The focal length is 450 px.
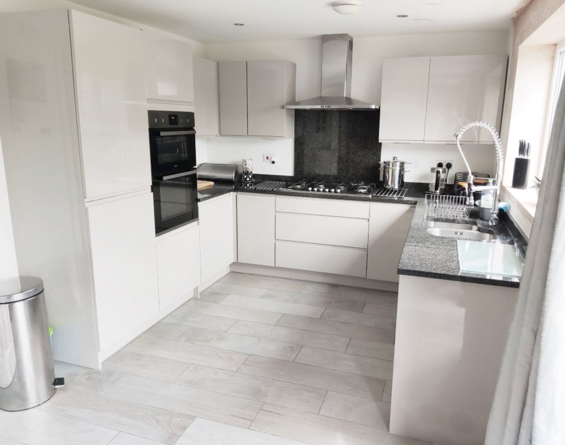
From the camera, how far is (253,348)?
3045mm

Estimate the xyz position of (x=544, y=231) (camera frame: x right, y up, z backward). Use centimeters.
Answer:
(75, -2, -128)

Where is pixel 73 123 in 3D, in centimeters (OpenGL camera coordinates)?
(-111, 53, -240)

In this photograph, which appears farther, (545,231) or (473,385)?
(473,385)

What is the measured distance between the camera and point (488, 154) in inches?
156

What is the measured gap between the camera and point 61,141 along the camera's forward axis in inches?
96.4

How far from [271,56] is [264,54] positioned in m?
0.07

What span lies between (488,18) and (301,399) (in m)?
2.96

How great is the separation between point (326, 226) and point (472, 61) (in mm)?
1804

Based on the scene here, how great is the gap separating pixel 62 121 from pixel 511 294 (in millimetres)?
2370

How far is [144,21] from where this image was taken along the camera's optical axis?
360cm

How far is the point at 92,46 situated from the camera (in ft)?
7.98

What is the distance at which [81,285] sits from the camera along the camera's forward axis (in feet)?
8.66

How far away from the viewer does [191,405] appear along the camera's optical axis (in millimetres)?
2439

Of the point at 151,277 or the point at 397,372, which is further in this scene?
the point at 151,277

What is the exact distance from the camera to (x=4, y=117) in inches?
99.5

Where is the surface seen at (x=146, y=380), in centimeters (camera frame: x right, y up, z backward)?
(-81, -94, -267)

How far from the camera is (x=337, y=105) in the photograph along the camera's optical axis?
3.90 metres

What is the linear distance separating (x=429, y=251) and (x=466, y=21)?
213 centimetres

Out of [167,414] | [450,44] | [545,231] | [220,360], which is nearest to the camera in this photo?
[545,231]

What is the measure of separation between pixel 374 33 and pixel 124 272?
2.88 m

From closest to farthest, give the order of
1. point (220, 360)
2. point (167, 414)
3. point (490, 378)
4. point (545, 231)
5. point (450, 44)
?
point (545, 231), point (490, 378), point (167, 414), point (220, 360), point (450, 44)

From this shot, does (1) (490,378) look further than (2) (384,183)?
No
